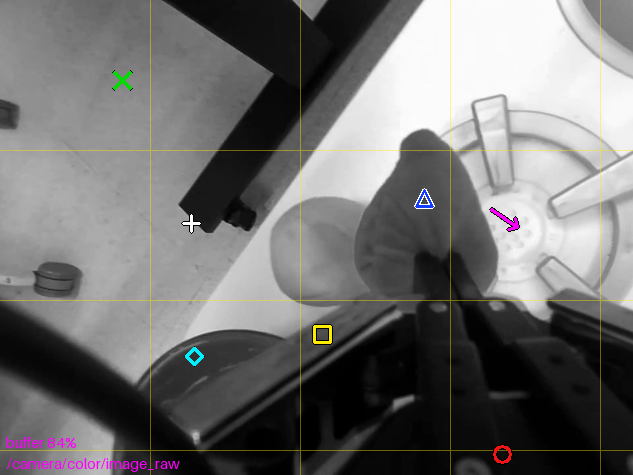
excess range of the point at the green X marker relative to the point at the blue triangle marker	0.79 meters
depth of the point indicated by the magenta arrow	0.25 meters
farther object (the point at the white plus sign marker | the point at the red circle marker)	The point at the white plus sign marker
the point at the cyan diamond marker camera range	0.25 meters
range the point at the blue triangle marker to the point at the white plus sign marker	0.77 meters
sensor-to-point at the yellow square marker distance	0.11 meters
